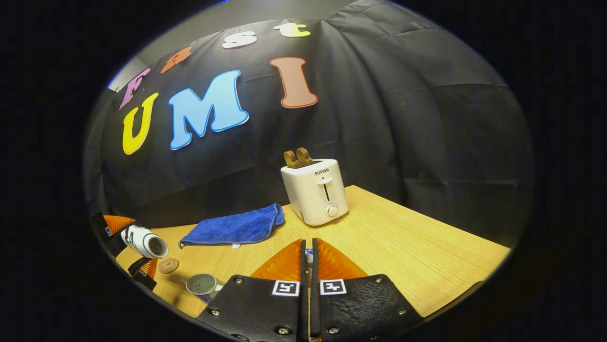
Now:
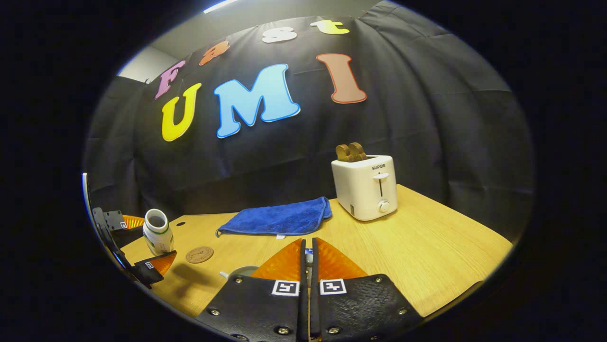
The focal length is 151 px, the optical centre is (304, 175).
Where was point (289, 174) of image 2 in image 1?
[240, 182]
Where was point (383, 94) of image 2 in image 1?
[335, 96]
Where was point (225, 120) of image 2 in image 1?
[178, 132]
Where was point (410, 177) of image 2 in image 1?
[364, 178]
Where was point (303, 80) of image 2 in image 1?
[254, 86]
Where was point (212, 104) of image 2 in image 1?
[167, 114]
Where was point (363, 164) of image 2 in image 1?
[308, 170]
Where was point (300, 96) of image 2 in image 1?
[251, 103]
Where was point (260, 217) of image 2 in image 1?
[216, 228]
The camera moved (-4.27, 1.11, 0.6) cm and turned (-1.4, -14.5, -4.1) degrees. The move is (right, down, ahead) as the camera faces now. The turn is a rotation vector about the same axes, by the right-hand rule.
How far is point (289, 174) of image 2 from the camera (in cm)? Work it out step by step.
Match in image 1: (240, 182)
Lens distortion: small
Corrected for the turn = (240, 182) rotated by (1.4, 14.5, 4.1) degrees = (281, 175)
Parallax in x = 281 − 289 = -8 px, too small to triangulate
Depth ≈ 58.7 cm
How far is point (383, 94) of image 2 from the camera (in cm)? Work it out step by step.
Match in image 1: (335, 96)
Lens distortion: too large to triangulate
Depth ≈ 52.9 cm
